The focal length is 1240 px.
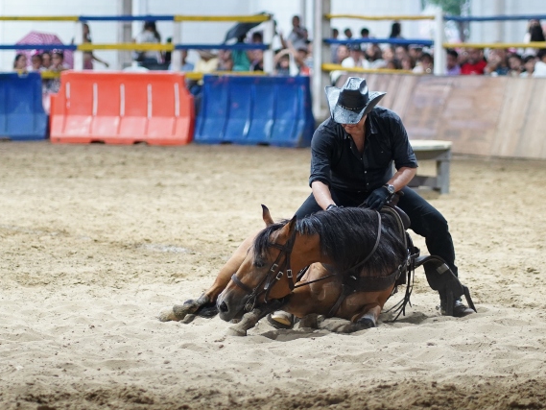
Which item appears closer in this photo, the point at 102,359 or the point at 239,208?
the point at 102,359

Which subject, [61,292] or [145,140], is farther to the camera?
[145,140]

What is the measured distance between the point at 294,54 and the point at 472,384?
1443 centimetres

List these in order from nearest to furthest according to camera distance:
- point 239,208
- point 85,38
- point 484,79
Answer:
1. point 239,208
2. point 484,79
3. point 85,38

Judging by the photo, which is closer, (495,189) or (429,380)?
(429,380)

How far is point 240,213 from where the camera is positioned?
10.9 m

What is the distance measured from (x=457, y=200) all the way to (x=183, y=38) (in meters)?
28.3

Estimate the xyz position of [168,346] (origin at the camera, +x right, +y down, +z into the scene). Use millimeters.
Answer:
(-511, 689, 6072)

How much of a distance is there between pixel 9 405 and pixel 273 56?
47.4 ft

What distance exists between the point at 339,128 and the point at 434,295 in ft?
4.60

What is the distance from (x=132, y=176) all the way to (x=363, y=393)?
904 cm

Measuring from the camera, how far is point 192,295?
7.34 metres

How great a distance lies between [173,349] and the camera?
19.7ft

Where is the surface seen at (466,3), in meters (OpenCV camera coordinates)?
(8.31, -8.64, 52.90)

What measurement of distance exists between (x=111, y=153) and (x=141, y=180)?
3310 mm

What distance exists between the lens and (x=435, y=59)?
1753 centimetres

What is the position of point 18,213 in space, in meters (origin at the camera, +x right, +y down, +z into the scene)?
(-2.21, 0.07, 10.85)

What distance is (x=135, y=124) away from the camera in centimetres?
1840

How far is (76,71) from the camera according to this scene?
18.7m

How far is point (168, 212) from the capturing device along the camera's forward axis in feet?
36.1

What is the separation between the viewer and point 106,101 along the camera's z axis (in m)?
18.5

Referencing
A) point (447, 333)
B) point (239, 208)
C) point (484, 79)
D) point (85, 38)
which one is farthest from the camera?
point (85, 38)

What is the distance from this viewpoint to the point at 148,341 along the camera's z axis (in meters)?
6.17
